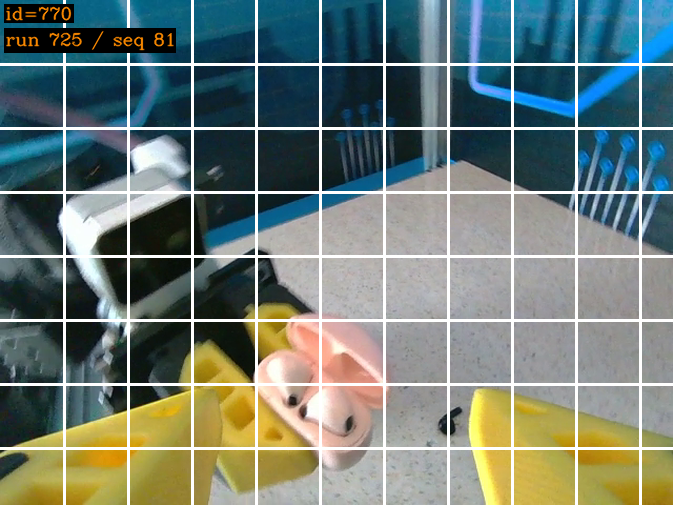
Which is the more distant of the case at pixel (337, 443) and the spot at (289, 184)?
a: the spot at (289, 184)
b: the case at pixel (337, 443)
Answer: a
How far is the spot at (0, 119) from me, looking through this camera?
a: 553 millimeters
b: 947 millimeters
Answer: a
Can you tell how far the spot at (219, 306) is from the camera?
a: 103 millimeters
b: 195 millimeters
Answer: b
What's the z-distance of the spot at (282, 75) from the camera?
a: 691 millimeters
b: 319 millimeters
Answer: a
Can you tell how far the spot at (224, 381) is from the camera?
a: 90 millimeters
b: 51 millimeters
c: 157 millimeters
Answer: c
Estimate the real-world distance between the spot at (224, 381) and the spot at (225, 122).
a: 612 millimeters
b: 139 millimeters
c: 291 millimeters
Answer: a
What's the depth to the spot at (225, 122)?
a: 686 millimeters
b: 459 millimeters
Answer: a
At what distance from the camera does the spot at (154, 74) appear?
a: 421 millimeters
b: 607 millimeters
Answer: b
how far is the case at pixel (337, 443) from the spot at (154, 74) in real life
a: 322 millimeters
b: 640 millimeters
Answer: b
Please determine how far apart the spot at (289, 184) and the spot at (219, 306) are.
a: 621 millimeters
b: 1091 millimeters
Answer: a
